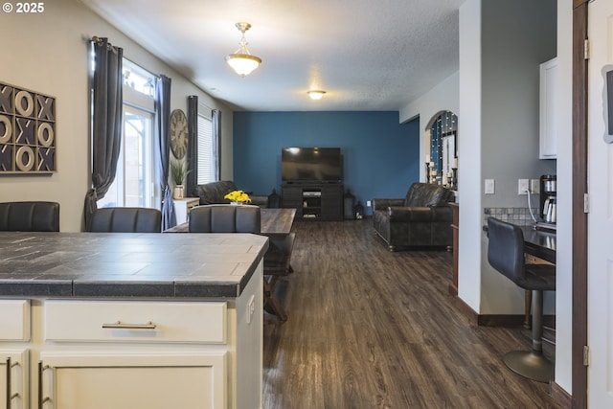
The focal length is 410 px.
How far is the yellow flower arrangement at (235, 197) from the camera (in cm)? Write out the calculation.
Endpoints: (224, 197), (250, 197)
True size ≈ 27.9 cm
Size in the image = 250 - 224 = 26 px
Depth = focal length * true size / size in the image = 410 * 27.9 / 26 = 440.0 cm
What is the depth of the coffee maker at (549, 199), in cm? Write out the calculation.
Endpoints: (548, 174), (547, 223)
True size ≈ 35.8 cm
Size in the image = sqrt((548 - 547)^2 + (223 - 174)^2) = 49 px
Depth = focal length * true size / size in the image = 410 * 35.8 / 49 = 299.6 cm
